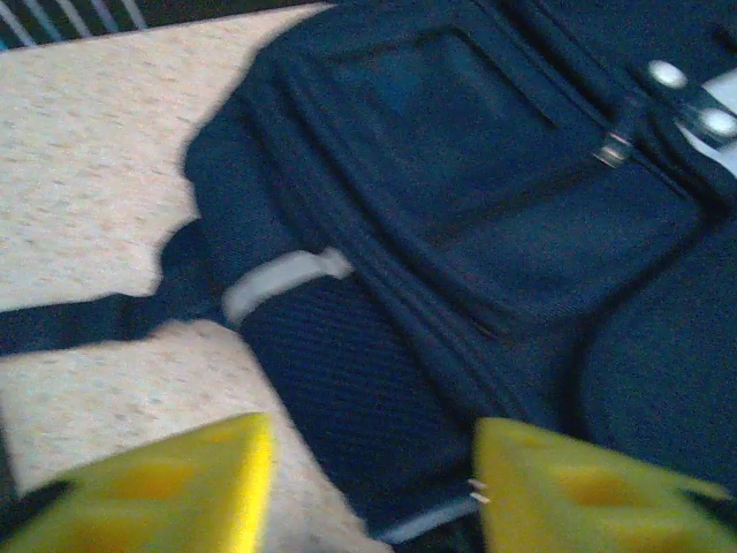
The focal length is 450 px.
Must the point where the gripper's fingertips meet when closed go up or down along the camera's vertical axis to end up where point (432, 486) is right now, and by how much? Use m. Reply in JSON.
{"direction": "down", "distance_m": 0.026}

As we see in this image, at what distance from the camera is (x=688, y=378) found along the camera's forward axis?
0.137 m

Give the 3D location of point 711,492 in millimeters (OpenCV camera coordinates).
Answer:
(48, 30, 62)

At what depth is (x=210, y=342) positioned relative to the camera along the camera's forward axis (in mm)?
218

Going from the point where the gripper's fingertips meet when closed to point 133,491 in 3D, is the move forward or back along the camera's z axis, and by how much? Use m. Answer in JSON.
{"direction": "back", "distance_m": 0.024}

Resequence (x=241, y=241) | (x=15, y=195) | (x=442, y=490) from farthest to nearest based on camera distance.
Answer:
(x=15, y=195), (x=241, y=241), (x=442, y=490)

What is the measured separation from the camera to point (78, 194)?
25.2 centimetres

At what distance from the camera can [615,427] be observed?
5.03 inches

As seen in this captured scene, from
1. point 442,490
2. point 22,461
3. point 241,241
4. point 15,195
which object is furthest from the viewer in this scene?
point 15,195

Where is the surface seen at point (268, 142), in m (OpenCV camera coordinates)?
(-0.041, -0.055, 0.184)

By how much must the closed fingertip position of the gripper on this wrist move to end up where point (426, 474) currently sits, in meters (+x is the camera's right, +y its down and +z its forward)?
(0.015, 0.022, 0.034)

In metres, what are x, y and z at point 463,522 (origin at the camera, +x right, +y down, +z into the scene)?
(0.027, 0.071, 0.128)

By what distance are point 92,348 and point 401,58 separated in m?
0.203

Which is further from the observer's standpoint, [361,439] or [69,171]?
[69,171]

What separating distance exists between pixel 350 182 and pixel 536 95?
10.2 centimetres

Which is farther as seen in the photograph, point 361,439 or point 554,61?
point 554,61

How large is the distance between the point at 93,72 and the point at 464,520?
33.0 centimetres

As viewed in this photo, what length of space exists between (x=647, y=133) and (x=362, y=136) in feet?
0.406

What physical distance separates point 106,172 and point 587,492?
28.0cm

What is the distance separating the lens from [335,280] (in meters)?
0.154

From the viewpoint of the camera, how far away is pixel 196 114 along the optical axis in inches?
10.72

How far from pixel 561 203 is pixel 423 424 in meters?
0.104

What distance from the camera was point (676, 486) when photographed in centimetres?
6.3

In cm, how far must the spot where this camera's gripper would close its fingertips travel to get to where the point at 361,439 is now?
4.2

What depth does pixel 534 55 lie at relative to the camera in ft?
0.722

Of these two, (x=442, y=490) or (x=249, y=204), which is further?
(x=249, y=204)

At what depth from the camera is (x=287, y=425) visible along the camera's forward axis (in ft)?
0.666
